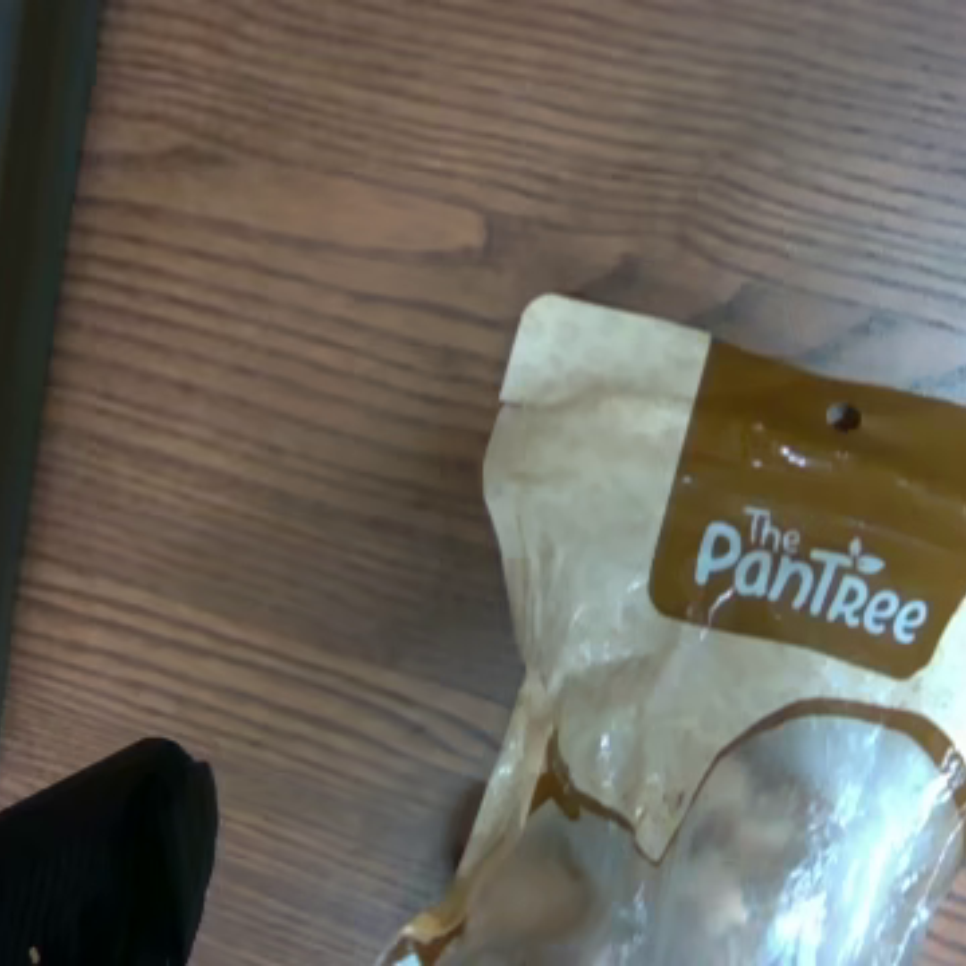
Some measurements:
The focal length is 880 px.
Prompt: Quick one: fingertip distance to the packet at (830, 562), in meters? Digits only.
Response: 0.101

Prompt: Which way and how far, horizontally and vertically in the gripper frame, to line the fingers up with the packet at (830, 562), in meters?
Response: right 0.046, down 0.023

